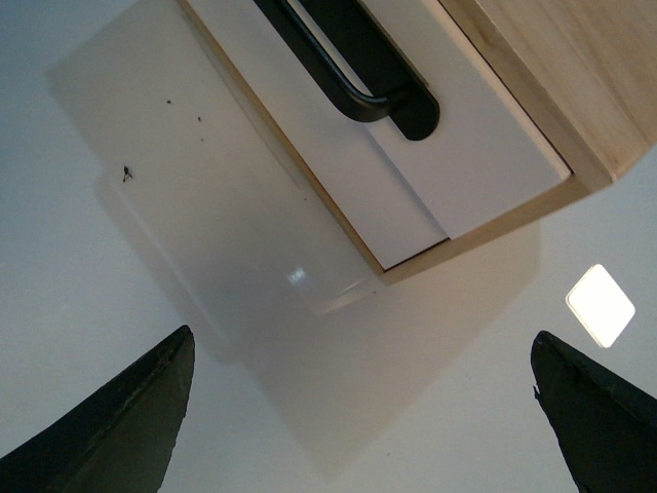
How far away along the pointing direction is the drawer at <409, 195> from the gripper fingertips?
Answer: ~158 mm.
For alignment with the drawer at <409, 195>, what lateral step should the arm take?
Answer: Right: 41 mm.
